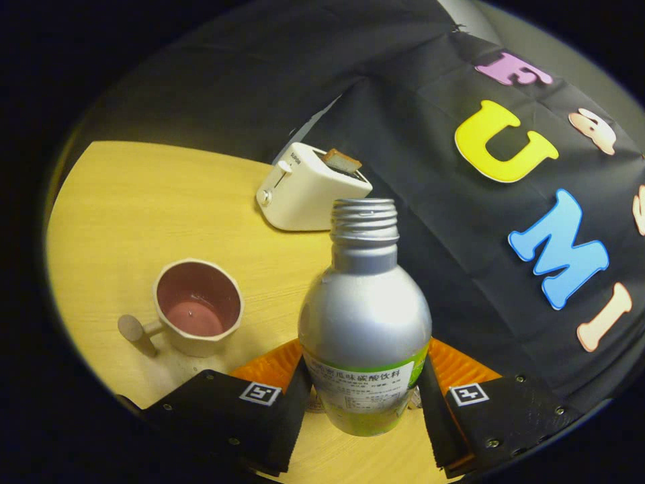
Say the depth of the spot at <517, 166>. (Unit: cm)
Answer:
approximately 40.2 cm
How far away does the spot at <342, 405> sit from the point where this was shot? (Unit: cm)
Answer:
approximately 9.0 cm
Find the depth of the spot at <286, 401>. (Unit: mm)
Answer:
approximately 68 mm
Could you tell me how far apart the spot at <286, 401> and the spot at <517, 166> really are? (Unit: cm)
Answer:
approximately 72.5 cm
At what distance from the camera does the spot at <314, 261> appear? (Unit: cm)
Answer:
approximately 44.1 cm
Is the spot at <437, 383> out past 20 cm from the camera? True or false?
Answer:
false
